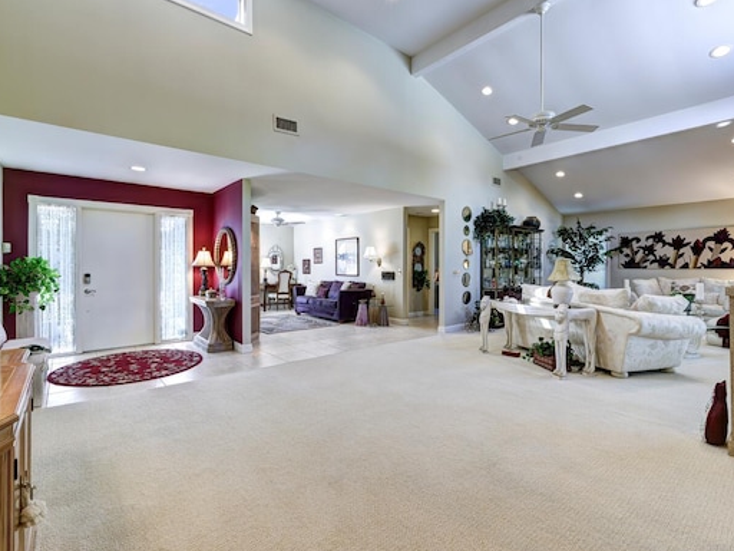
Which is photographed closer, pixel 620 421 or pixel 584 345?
pixel 620 421

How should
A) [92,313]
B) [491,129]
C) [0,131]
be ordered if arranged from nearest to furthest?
1. [0,131]
2. [92,313]
3. [491,129]

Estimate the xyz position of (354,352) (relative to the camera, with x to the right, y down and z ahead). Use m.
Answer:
(-0.18, 1.10, 5.59)

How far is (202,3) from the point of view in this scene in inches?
175

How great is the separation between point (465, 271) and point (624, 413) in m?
4.76

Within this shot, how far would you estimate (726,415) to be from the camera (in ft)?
8.92

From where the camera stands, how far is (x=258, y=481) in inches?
88.0

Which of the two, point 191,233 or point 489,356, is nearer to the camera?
point 489,356

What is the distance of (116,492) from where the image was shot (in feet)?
6.95

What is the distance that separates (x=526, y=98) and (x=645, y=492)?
645cm

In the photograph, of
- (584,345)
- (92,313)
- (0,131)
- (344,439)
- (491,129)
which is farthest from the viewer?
(491,129)

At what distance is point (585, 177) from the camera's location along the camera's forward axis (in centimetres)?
875

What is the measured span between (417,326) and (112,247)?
5.57 metres

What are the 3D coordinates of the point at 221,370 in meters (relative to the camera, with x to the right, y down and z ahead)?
(-1.74, 1.14, 4.62)

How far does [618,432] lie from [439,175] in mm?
5438

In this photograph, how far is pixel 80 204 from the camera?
5479 mm

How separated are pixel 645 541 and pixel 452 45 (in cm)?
642

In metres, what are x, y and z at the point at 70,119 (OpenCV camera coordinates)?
(-2.75, -1.44, 3.62)

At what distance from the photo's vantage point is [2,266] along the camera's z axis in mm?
4755

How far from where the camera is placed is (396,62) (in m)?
6.64

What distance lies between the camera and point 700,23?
491cm

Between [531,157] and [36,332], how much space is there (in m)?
9.11

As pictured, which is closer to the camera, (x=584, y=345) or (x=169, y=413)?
(x=169, y=413)
